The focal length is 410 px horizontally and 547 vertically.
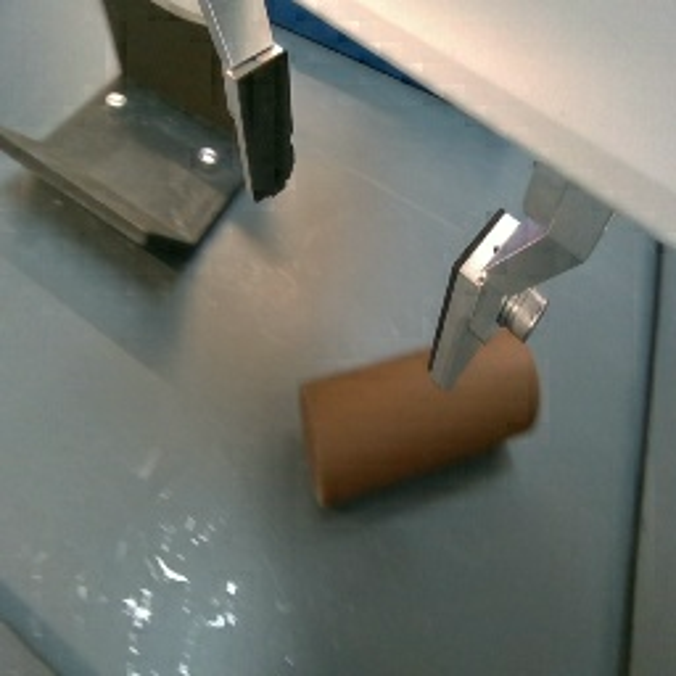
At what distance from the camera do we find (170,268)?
23.3cm

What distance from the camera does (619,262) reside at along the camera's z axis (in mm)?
264

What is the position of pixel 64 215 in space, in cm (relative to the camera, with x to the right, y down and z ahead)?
(-15.8, -5.5, 24.3)

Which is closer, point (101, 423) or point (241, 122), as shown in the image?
point (241, 122)

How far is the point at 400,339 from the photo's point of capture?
22.6 cm

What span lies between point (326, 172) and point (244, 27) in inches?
5.26

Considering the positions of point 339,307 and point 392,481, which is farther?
point 339,307

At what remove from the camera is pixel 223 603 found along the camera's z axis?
0.546 ft

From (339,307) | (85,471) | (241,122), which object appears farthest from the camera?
(339,307)

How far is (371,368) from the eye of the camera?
0.577 feet

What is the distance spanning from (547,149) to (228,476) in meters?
0.164

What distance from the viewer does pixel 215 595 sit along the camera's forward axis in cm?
16.7

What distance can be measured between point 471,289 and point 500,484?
0.392ft

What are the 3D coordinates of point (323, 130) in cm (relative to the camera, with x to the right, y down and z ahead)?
(-0.5, -11.1, 29.3)

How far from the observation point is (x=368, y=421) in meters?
0.162

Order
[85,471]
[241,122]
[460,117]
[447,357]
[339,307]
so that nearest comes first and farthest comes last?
[447,357] → [241,122] → [85,471] → [339,307] → [460,117]

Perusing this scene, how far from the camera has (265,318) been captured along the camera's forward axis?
22.5 centimetres

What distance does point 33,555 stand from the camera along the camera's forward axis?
0.168 m

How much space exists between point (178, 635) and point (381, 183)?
0.222 metres

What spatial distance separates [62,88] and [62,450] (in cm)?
21.1

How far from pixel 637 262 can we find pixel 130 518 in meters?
0.314

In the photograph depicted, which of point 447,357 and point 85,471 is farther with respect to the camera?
point 85,471

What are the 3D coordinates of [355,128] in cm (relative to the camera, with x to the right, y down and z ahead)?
(1.8, -11.4, 29.8)
